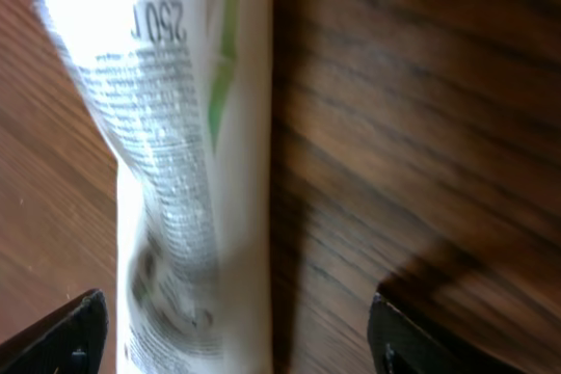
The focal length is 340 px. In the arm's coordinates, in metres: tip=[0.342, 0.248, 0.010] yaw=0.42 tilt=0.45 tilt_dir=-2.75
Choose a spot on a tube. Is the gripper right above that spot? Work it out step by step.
Tube: pixel (167, 58)
Spot straight below the gripper: (242, 300)
Error right in the picture ≈ -0.012 m
Error up in the picture ≈ 0.066 m
Picture right, in the arm's axes = (cos(yaw), sin(yaw)) = (cos(0.42), sin(0.42)) = (0.913, 0.408)
Picture up, in the arm's axes = (-sin(yaw), cos(yaw)) = (-0.408, 0.913)
Move = error right × picture right + error up × picture up = -0.012 × (0.913, 0.408) + 0.066 × (-0.408, 0.913) = (-0.038, 0.055) m
Target = tip + move = (0.342, 0.248) + (-0.038, 0.055) = (0.304, 0.303) m
Length of the move = √((-0.038)² + 0.055²) = 0.067 m
Lined up (within 0.02 m)? 0.067 ≥ 0.02, so no
